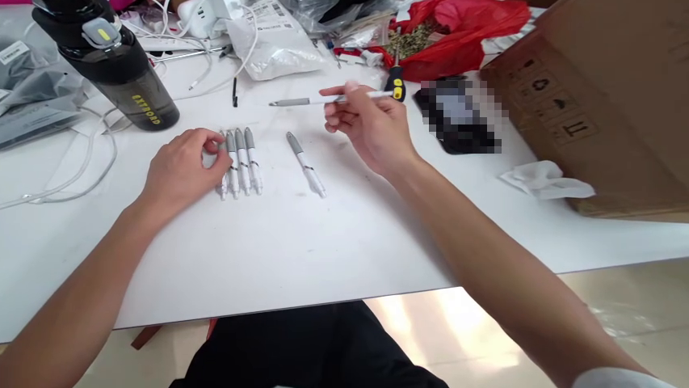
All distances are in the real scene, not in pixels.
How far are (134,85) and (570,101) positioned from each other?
1.908 feet

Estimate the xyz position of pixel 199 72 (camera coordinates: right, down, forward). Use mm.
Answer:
(-257, -295, 378)

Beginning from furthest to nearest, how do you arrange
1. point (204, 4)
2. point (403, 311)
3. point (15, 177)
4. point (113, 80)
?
point (403, 311), point (204, 4), point (15, 177), point (113, 80)

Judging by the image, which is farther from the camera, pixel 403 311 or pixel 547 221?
pixel 403 311

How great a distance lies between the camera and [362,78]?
1.534 ft

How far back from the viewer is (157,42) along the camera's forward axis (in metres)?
0.36

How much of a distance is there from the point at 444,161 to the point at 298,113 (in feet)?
0.83

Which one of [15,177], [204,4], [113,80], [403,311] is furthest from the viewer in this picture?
[403,311]

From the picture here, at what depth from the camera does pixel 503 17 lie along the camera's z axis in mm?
396

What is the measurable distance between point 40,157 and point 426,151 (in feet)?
1.99

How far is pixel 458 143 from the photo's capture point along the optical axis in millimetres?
474

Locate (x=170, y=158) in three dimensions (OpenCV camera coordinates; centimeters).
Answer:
(-20.3, -5.4, 25.2)

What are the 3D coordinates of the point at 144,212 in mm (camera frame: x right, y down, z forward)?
(-217, 30, 235)

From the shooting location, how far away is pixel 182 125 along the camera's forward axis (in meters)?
0.34

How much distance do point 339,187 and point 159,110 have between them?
1.017 ft

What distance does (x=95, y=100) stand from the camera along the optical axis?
307 millimetres

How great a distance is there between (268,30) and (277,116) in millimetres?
203

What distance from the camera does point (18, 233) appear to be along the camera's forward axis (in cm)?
22.5

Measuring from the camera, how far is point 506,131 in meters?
0.52

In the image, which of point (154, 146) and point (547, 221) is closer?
point (154, 146)

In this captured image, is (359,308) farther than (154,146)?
Yes

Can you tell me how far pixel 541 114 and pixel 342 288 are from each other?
1.467ft

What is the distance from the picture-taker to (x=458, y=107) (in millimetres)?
474
